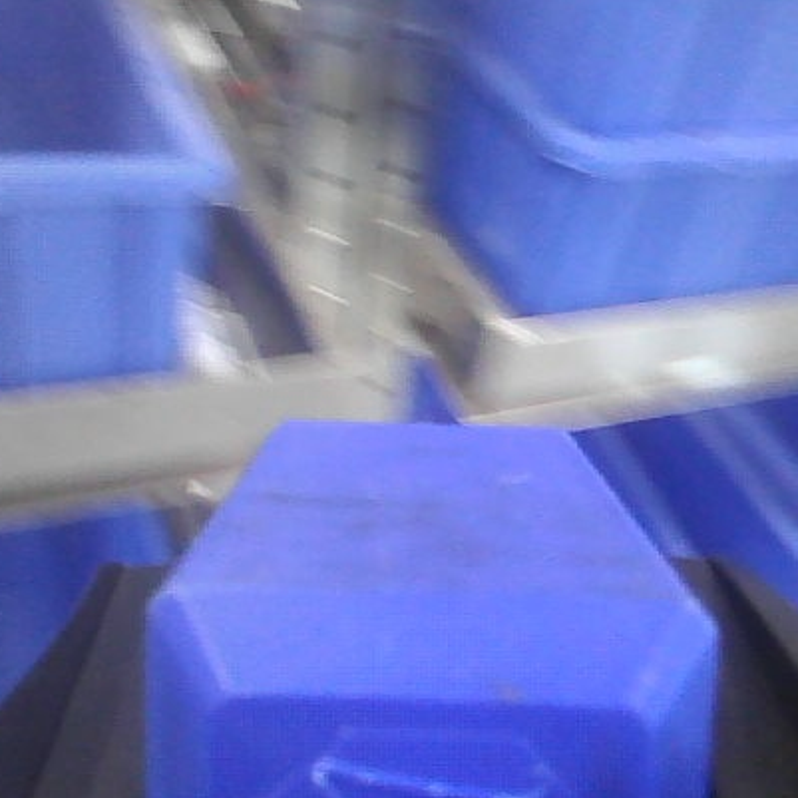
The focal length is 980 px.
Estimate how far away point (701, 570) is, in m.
0.107
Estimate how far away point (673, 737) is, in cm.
7.2
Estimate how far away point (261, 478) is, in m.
0.106
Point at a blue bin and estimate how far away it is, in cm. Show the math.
Position in the image: (426, 651)
Endpoints: (150, 646), (713, 646)
Span in the image = 713 - 150 = 563 px
Actual span ≈ 4.3 cm
Depth = focal length * actual span / span in the image = 980 * 4.3 / 563 = 7.5 cm
